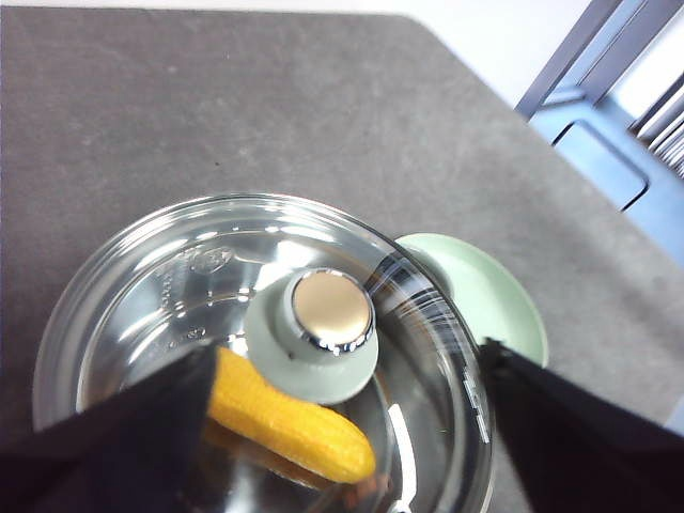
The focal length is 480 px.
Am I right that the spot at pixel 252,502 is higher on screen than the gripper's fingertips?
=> no
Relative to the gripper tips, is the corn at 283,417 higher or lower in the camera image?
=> lower
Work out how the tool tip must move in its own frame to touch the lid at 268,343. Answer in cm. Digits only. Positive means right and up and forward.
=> [-3.7, -4.1, 7.6]
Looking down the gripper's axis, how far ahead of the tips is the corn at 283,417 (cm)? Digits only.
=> 11.7
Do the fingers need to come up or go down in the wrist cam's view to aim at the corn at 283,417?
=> down
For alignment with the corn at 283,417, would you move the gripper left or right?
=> left
